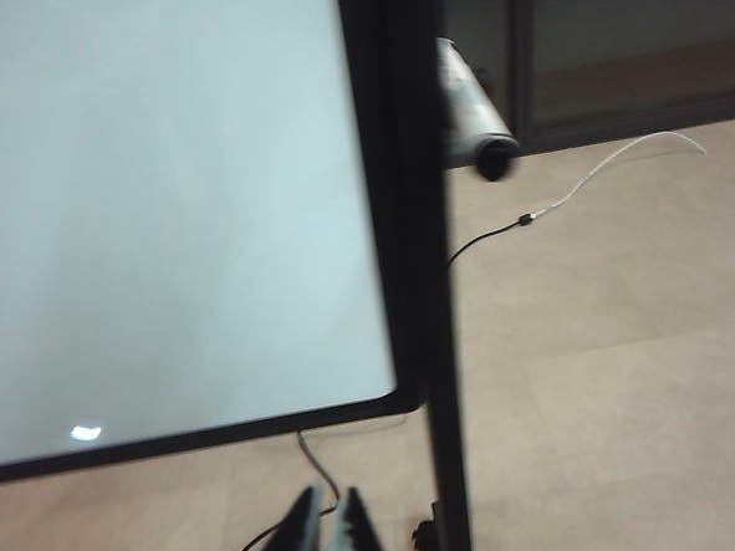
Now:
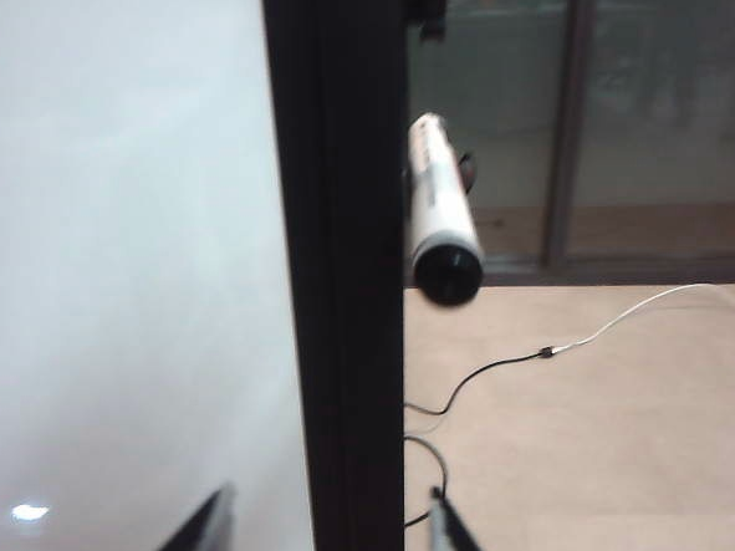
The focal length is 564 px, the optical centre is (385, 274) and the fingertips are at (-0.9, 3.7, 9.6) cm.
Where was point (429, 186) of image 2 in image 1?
[468, 101]
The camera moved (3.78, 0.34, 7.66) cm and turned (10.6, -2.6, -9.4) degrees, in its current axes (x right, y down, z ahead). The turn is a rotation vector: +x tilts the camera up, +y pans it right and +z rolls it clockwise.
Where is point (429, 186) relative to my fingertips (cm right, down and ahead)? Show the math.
Same point in image 1: (468, 101)
Lens distortion: small
Without the rotation = (468, 101) rotated by (-10.6, 2.6, 9.4) degrees = (509, 226)
Parallax in x = 509 - 429 = 80 px
Pixels from centre = 509 - 385 = 124 px
Depth = (focal length · move right - pixels from centre · move ahead) / parallax = (564 · 3.78 - 124 · 7.66) / 80 = (2131.92 - 949.84) / 80 = 1182.08 / 80 = 14.8 cm
Right of the camera = (x - centre x) · depth / focal length = (429 - 385) · 14.8 / 564 = 1.2 cm
Down from the camera = (y - centre y) · depth / focal length = (186 - 274) · 14.8 / 564 = -2.3 cm
Offset = (right, down, depth) - fingertips = (1.2, -2.3, 14.8) - (-0.9, 3.7, 9.6) = (2.1, -6.0, 5.2) cm
If I closed now, would that point be between the fingertips? no
